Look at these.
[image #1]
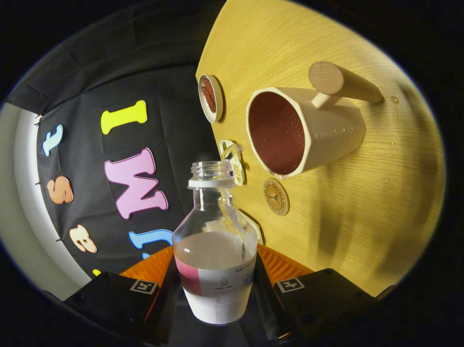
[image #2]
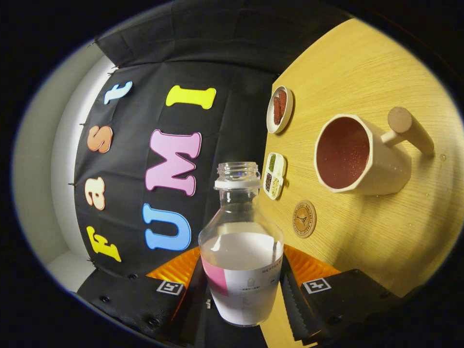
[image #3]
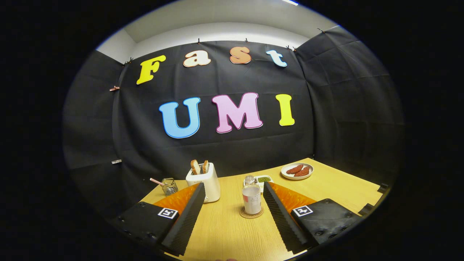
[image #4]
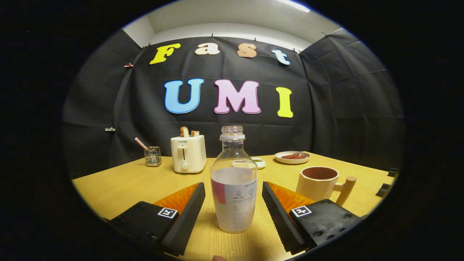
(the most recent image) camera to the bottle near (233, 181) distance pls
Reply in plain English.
The depth is 12.5 cm.
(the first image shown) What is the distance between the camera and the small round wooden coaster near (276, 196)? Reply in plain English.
The small round wooden coaster near (276, 196) sits about 35.0 cm away.
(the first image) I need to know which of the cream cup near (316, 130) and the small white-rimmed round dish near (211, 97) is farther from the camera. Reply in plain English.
Looks like the small white-rimmed round dish.
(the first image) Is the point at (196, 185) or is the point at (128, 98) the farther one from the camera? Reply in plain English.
It's the point at (128, 98).
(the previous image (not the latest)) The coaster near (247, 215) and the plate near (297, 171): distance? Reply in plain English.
42.7 cm
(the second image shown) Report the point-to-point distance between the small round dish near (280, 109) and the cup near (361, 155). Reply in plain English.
Estimated: 48.2 cm.
